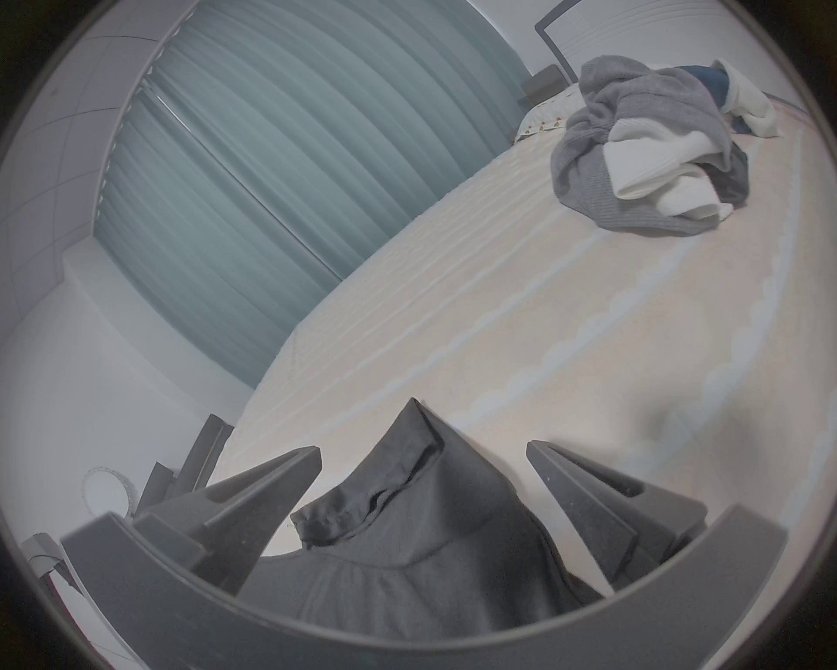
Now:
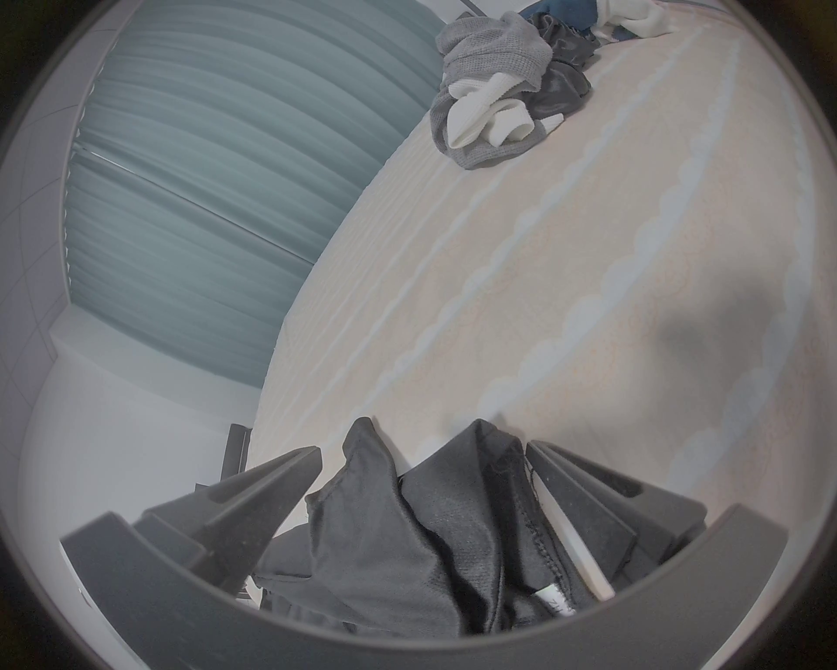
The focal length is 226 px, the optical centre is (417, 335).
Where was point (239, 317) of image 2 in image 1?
[250, 311]
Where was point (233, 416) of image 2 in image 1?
[215, 407]
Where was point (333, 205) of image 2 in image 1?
[377, 226]
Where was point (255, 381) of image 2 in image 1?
[249, 380]
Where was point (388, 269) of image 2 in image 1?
[476, 331]
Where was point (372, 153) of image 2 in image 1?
[429, 184]
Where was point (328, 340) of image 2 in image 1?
[354, 393]
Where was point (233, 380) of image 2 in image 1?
[227, 371]
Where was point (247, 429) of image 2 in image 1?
[226, 425]
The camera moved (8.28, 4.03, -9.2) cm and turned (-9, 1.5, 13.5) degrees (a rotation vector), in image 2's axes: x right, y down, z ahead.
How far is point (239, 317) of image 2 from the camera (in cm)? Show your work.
Match in image 1: (250, 311)
Lens distortion: too large to triangulate
Depth by eye ≈ 153.5 cm
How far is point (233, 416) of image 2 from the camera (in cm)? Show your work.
Match in image 1: (215, 407)
Lens distortion: too large to triangulate
Depth by eye ≈ 176.4 cm
